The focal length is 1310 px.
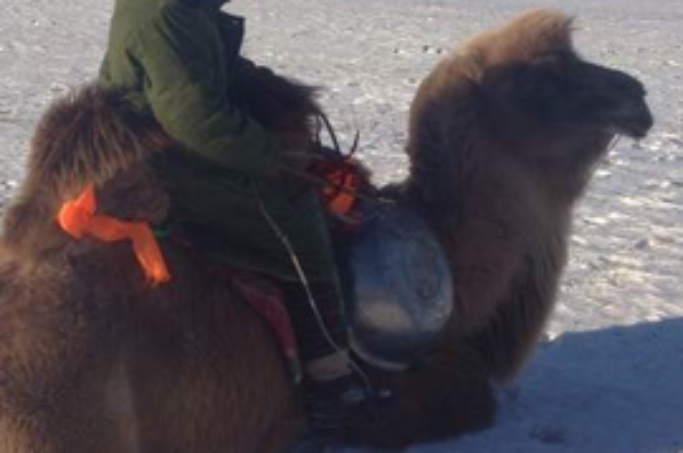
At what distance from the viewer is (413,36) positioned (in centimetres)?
1431

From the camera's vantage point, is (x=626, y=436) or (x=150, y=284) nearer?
(x=150, y=284)

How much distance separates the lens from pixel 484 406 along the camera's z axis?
4957 mm

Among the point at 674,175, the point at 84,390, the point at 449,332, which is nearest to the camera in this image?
the point at 84,390

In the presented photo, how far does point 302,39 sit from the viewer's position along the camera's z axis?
554 inches

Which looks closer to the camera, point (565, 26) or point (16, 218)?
point (16, 218)

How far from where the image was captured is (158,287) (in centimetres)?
410

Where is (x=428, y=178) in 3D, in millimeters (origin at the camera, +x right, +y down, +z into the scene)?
(327, -183, 4953)

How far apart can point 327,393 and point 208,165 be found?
0.93 metres

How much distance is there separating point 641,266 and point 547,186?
6.65 feet

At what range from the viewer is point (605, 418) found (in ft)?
16.8

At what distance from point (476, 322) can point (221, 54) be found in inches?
56.9

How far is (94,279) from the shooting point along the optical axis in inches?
156

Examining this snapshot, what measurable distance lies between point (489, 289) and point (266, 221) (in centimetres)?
99

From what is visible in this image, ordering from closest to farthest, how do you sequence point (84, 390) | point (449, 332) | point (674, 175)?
1. point (84, 390)
2. point (449, 332)
3. point (674, 175)

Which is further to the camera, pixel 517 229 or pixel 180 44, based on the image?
pixel 517 229

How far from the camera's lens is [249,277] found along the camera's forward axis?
14.5 feet

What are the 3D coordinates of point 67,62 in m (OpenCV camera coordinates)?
(-2.60, -1.56, 12.21)

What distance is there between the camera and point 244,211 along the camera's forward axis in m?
4.32

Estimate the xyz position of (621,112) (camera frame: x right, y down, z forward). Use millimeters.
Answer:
(1057, -434, 5011)

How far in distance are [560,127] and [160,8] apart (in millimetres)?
1682

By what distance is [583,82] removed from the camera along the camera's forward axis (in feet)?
16.5

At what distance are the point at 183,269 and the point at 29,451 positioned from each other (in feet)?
2.68
